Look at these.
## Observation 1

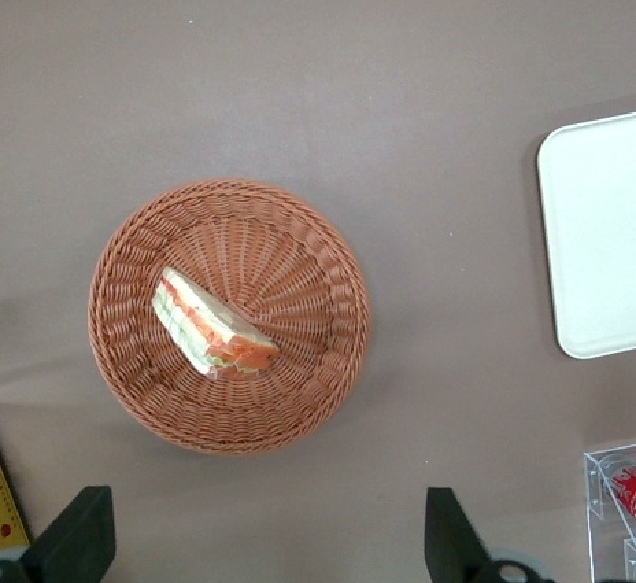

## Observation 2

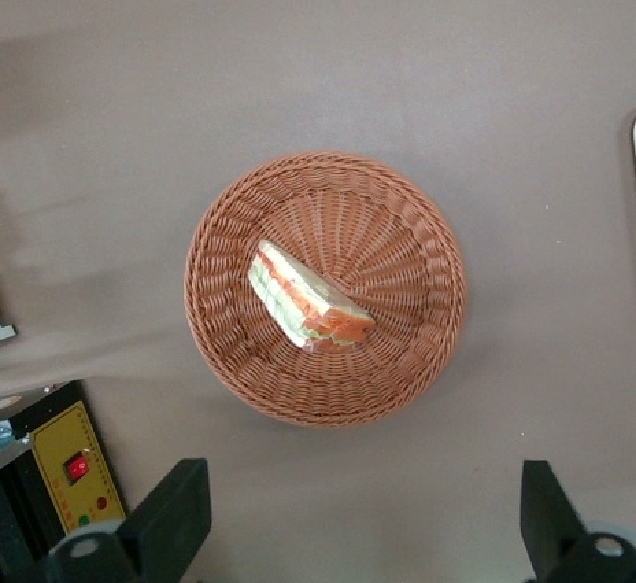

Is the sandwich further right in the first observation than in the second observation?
no
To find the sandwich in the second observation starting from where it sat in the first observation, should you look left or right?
right
